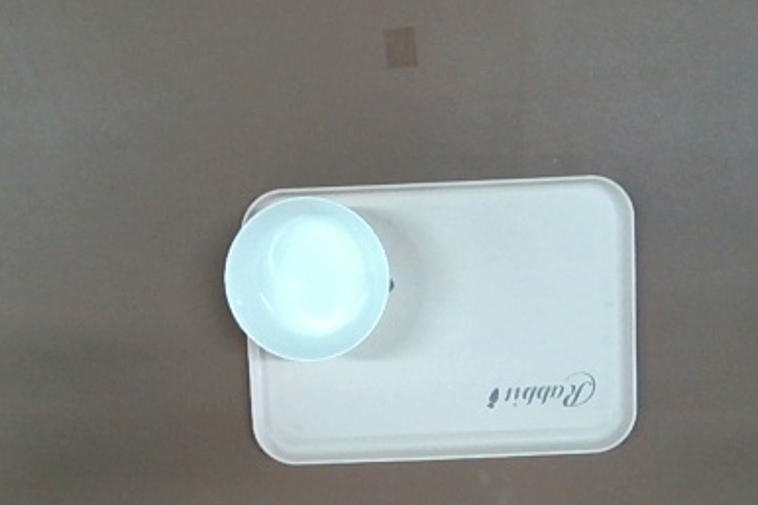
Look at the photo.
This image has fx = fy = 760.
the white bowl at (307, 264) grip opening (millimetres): 119
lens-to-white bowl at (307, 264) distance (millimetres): 583
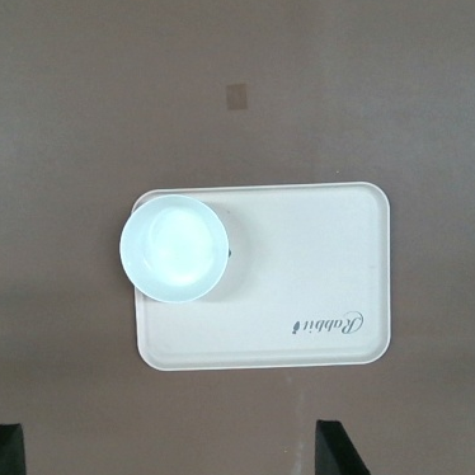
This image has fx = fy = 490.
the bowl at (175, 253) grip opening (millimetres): 118
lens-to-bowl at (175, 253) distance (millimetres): 575
